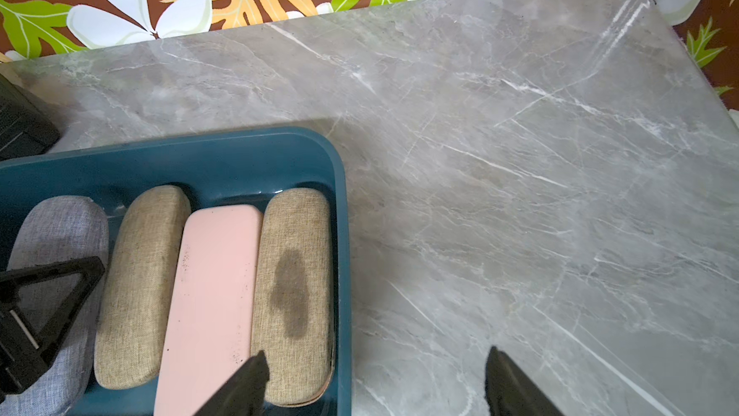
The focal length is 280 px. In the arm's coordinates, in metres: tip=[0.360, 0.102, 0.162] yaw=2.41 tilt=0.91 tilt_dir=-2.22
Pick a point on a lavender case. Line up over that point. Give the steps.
Lavender case: at (61, 229)
Going straight down, the gripper lands at: (389, 361)
Error right in the picture ≈ -0.272 m
Error up in the picture ≈ 0.092 m
Picture right, in the arm's axes = (cos(yaw), sin(yaw)) = (cos(2.41), sin(2.41)) = (-0.744, 0.668)
Picture up, in the arm's axes = (-sin(yaw), cos(yaw)) = (-0.668, -0.744)
Move = error right * picture right + error up * picture up = -0.272 * (-0.744, 0.668) + 0.092 * (-0.668, -0.744) = (0.141, -0.250) m
Target = tip + move = (0.360, 0.102) + (0.141, -0.250) = (0.501, -0.148) m
Length of the move = sqrt(0.141^2 + (-0.250)^2) = 0.287 m
Lined up before moving (within 0.02 m)? 0.287 >= 0.02, so no
